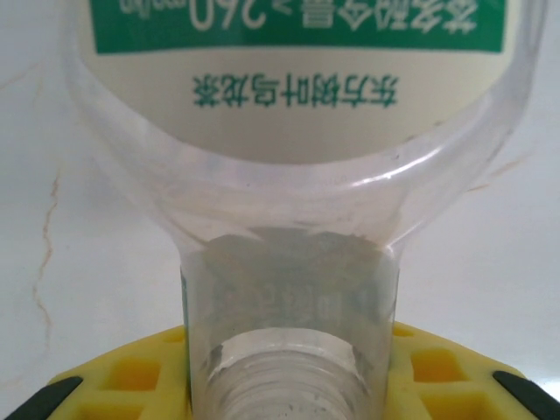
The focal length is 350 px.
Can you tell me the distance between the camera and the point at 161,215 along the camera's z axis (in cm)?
19.5

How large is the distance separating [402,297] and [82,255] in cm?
18.2

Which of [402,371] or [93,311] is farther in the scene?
[93,311]

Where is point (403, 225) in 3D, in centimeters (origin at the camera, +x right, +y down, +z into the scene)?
(7.1, 0.9, 19.8)

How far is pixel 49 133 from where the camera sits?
0.648ft

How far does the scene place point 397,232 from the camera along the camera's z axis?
198 mm

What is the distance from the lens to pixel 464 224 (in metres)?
0.196

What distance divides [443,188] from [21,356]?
257 millimetres

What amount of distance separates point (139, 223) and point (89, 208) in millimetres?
30

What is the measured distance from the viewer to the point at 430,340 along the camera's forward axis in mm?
76

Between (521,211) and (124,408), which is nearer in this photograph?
(124,408)

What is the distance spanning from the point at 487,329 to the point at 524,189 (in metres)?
0.083

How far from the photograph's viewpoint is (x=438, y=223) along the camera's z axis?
0.642ft

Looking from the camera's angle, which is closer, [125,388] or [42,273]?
[125,388]

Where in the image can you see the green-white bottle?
(289,148)

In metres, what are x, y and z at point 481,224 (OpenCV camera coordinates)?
(0.115, 0.009, 0.196)

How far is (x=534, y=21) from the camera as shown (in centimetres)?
20.5

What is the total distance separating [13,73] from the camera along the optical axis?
20.0cm
